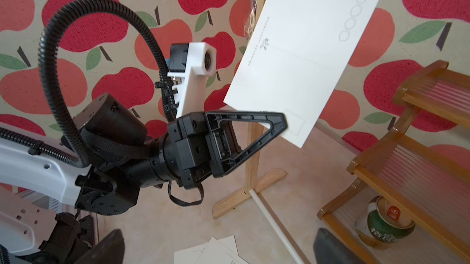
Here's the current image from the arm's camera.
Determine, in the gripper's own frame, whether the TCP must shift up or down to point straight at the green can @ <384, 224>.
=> Down
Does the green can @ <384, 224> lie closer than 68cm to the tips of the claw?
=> Yes
